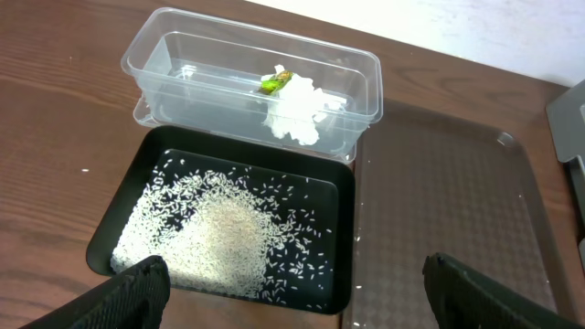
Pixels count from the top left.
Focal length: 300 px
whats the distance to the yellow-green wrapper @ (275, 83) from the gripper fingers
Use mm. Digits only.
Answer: 292
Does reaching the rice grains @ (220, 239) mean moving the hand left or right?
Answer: left
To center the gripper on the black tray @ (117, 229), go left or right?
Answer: left
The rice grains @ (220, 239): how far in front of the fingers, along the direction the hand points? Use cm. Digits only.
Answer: 20.5
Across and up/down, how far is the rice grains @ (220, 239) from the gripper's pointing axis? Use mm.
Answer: 87 to the left / 162 down
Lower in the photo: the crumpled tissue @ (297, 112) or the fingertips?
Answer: The fingertips.
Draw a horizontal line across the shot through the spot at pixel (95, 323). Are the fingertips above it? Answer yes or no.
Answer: Yes.
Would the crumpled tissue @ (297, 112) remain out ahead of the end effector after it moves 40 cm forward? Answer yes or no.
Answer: No.
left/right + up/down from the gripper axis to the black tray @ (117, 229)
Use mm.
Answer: 200 to the left / 140 down
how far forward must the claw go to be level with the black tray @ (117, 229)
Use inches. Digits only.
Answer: 7.7
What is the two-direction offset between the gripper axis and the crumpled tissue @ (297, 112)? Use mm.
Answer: 3 to the right / 31 down
